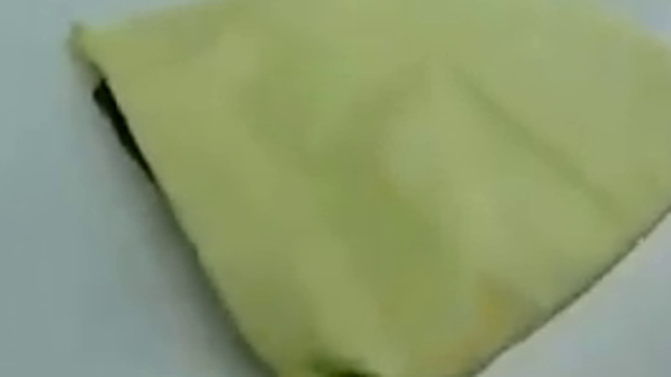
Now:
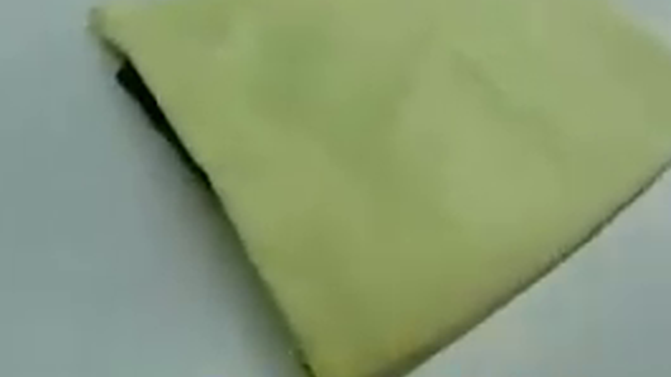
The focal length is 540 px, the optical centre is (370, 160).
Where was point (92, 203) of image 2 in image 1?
out of view
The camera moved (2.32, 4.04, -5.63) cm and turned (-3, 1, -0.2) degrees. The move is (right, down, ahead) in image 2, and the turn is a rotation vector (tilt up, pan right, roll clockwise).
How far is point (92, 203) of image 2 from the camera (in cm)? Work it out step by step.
Match in image 1: out of view, so can't triangulate
Depth by eye ≈ 16.5 cm
